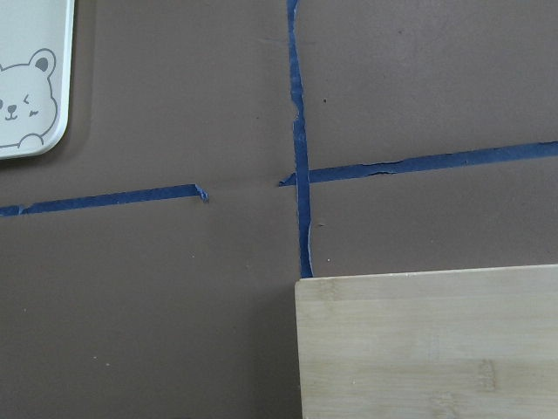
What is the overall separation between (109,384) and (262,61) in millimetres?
292

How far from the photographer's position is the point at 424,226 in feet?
0.914

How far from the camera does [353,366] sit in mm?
263

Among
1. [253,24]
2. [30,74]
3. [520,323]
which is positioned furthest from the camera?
[30,74]

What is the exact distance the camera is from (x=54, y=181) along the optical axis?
372mm

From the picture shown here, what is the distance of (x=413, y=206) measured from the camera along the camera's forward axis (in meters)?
0.282

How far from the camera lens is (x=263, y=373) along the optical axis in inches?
11.60

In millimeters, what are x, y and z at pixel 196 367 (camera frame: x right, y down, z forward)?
(-64, 122, 310)

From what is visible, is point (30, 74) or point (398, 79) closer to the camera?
point (398, 79)

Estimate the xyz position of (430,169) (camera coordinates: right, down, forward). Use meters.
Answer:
(0.105, -0.027, 0.283)

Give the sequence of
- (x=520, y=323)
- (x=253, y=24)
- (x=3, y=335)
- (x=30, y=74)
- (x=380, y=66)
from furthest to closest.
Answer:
(x=30, y=74) > (x=3, y=335) > (x=253, y=24) > (x=380, y=66) > (x=520, y=323)

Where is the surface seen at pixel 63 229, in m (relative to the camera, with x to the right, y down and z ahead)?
(-0.195, 0.019, 0.362)

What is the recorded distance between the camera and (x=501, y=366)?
0.788 ft

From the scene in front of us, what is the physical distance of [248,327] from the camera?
0.303 meters

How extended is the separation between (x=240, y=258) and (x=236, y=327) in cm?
5.2

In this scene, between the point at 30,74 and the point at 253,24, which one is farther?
the point at 30,74

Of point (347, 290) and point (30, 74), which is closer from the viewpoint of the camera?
point (347, 290)

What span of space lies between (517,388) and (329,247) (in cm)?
14.2

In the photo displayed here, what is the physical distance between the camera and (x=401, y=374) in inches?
10.00

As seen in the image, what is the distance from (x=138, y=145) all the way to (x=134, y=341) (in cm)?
16.5

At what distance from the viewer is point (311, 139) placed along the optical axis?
310mm

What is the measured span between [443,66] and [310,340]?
0.215 meters

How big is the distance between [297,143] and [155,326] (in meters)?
0.185
